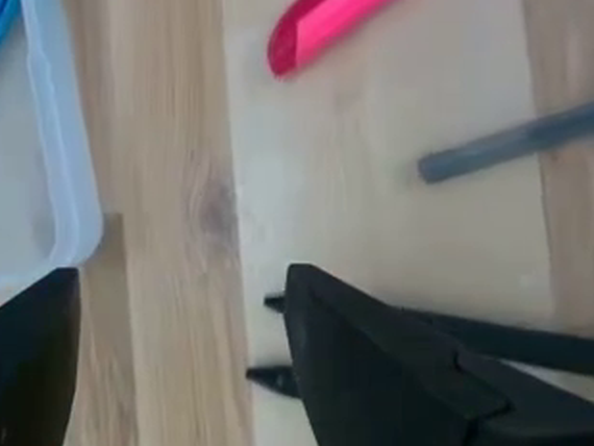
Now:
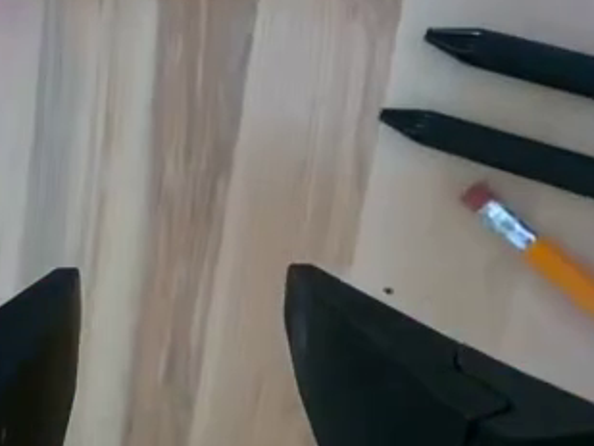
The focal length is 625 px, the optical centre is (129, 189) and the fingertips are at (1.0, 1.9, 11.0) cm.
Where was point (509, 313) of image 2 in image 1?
out of view
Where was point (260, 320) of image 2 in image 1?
out of view
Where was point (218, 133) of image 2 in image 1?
[119, 403]
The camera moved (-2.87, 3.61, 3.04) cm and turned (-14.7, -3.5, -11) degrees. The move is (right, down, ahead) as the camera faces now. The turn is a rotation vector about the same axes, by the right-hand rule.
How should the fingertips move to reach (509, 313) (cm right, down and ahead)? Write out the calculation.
Same point in image 1: out of view, so can't triangulate
Estimated depth ≈ 17.1 cm
Right of the camera = (x - centre x) · depth / focal length = (509 - 129) · 17.1 / 625 = 10.4 cm
Down from the camera = (y - centre y) · depth / focal length = (313 - 189) · 17.1 / 625 = 3.4 cm
Offset = (right, down, depth) - fingertips = (10.4, 3.4, 17.1) - (1.0, 1.9, 11.0) = (9.4, 1.5, 6.1) cm
If I closed now, would that point be between the fingertips? no
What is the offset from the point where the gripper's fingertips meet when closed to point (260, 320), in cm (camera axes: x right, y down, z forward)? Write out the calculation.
Same point in image 1: out of view, so can't triangulate
Estimated depth ≈ 21.0 cm
Right of the camera = (x - centre x) · depth / focal length = (260 - 129) · 21.0 / 625 = 4.4 cm
Down from the camera = (y - centre y) · depth / focal length = (320 - 189) · 21.0 / 625 = 4.4 cm
Offset = (right, down, depth) - fingertips = (4.4, 4.4, 21.0) - (1.0, 1.9, 11.0) = (3.4, 2.5, 10.0) cm
If I closed now, would that point be between the fingertips? no
